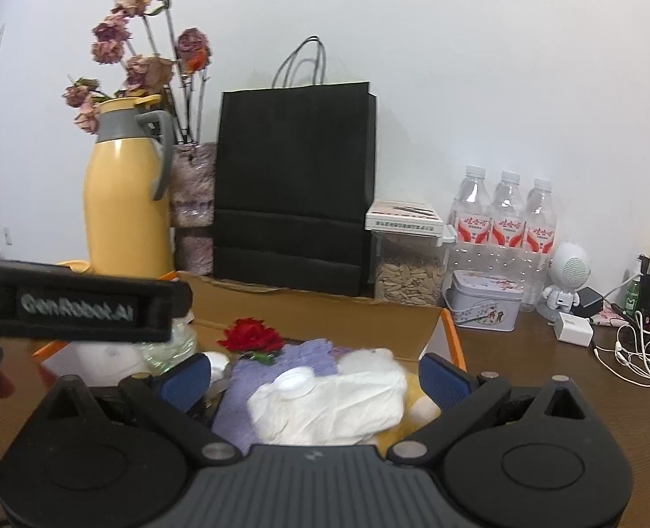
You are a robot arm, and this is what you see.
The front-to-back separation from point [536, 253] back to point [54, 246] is 40 centimetres.
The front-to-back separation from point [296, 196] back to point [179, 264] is 8 centimetres.
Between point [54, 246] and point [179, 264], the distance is 74 centimetres.
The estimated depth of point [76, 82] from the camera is 44 centimetres.
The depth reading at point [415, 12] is 43 centimetres.
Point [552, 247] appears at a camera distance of 47 centimetres.
